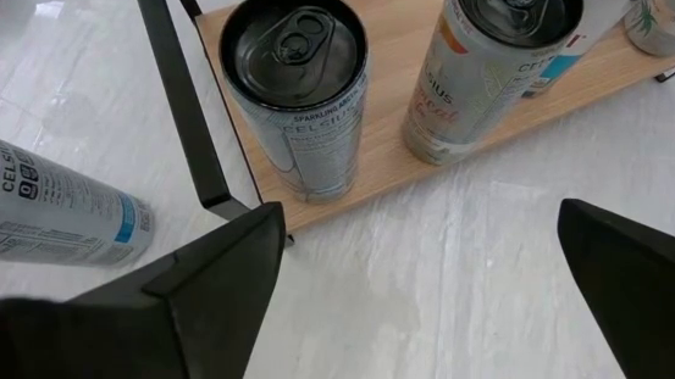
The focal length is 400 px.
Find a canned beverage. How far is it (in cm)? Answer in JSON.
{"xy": [514, 0], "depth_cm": 16.7}
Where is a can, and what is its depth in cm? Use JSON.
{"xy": [70, 221], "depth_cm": 21.5}
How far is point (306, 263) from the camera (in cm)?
31.3
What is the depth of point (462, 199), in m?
0.341
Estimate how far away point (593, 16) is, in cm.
22.6
